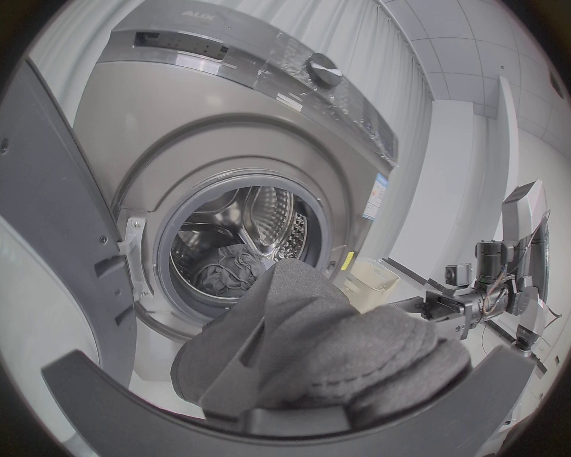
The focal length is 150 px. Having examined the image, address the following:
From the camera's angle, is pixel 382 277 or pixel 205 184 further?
pixel 382 277

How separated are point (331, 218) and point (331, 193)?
0.172 ft

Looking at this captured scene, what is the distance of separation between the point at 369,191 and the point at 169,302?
446 millimetres

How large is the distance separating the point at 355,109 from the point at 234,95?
7.90 inches

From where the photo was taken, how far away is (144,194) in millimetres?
139

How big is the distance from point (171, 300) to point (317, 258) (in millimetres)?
293

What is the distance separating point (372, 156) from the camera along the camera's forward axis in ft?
0.906

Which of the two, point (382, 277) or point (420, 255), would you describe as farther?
point (420, 255)

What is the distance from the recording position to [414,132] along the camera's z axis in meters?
1.312

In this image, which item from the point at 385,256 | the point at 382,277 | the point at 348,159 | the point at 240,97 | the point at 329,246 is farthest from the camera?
the point at 385,256

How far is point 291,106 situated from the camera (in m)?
0.168

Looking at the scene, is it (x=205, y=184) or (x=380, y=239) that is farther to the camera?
(x=380, y=239)

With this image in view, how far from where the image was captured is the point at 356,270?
2.899ft

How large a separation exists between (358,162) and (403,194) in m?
1.909

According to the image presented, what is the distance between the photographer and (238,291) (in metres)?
0.358

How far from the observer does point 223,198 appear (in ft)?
1.454

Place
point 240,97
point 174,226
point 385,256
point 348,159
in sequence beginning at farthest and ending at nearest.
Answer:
point 385,256
point 348,159
point 174,226
point 240,97

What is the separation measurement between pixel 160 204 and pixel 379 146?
38.7cm

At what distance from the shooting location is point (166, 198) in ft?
0.507

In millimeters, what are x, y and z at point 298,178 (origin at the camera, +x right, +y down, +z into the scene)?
(19, -75, 229)

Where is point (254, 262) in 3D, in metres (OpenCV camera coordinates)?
(-0.083, 0.093, 0.410)

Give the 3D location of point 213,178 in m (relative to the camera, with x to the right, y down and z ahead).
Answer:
(-0.087, -0.060, 0.171)

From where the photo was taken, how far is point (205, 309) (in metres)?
0.269
